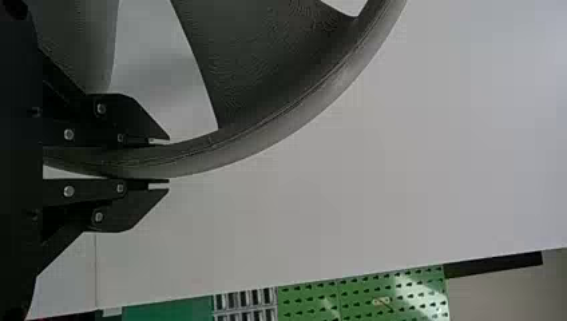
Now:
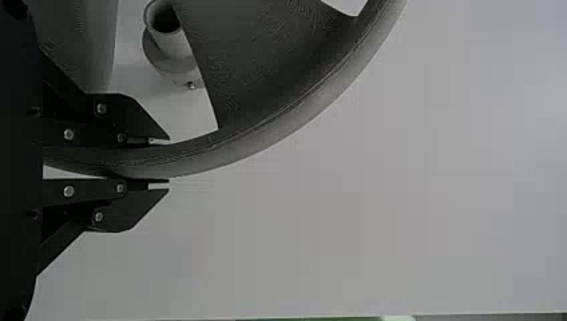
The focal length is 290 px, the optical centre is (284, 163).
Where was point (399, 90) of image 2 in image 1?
[442, 54]
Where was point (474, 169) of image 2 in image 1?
[518, 119]
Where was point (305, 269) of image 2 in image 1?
[382, 226]
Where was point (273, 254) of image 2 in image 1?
[352, 216]
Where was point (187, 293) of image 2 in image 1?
[280, 260]
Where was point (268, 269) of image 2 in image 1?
[349, 230]
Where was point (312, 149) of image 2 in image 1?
[373, 116]
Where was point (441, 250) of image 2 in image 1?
[500, 196]
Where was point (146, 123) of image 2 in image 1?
on the gripper
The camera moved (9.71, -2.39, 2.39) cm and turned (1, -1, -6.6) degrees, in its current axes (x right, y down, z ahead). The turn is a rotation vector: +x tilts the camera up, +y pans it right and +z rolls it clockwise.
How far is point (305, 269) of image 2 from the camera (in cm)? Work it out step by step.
Same point in image 1: (382, 226)
Lens distortion: small
With the camera's turn undone = (382, 226) rotated by (-1, 1, 6.6) degrees = (380, 243)
Disparity in x = 380 - 305 = 75 px
Pixels from centre = 380 - 284 = 96 px
Depth = (focal length * move right - pixels from centre * move ahead) / disparity = (290 * 9.71 - 96 * 2.39) / 75 = (2815.9 - 229.44) / 75 = 2586.46 / 75 = 34.5 cm
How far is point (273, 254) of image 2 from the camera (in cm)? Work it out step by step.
Same point in image 1: (352, 216)
Lens distortion: small
With the camera's turn undone = (352, 216) rotated by (-1, 1, 6.6) degrees = (351, 229)
Disparity in x = 351 - 273 = 78 px
Pixels from centre = 351 - 284 = 67 px
Depth = (focal length * move right - pixels from centre * move ahead) / disparity = (290 * 9.71 - 67 * 2.39) / 78 = (2815.9 - 160.13) / 78 = 2655.77 / 78 = 34.0 cm
